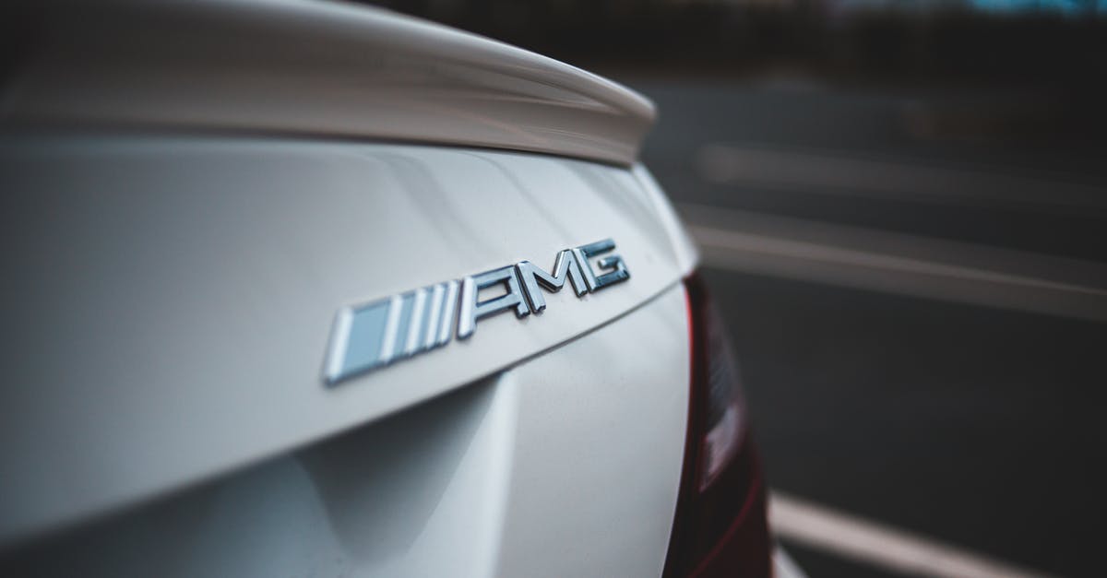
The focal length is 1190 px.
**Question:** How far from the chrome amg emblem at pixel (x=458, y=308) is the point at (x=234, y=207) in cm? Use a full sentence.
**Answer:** Going straight from the point at (x=234, y=207) to the chrome amg emblem at pixel (x=458, y=308) covers 9.3 cm.

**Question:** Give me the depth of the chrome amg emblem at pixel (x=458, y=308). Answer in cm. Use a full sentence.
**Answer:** The camera depth at the chrome amg emblem at pixel (x=458, y=308) is 42.7 cm.

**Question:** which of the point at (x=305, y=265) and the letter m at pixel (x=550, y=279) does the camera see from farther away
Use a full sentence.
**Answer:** From the camera's viewpoint, the farther of the point at (x=305, y=265) and the letter m at pixel (x=550, y=279) is the letter m at pixel (x=550, y=279).

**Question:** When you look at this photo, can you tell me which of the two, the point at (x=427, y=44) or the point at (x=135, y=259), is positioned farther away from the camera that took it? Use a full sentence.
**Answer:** Between the point at (x=427, y=44) and the point at (x=135, y=259), the one lying at greater depth is the point at (x=427, y=44).

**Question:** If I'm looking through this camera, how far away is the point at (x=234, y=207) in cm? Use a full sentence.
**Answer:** Looking through the camera, the point at (x=234, y=207) is about 37.0 cm away.

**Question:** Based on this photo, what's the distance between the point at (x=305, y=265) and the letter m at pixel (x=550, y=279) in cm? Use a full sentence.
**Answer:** Measured point to point, the point at (x=305, y=265) and the letter m at pixel (x=550, y=279) are 12.2 cm apart.

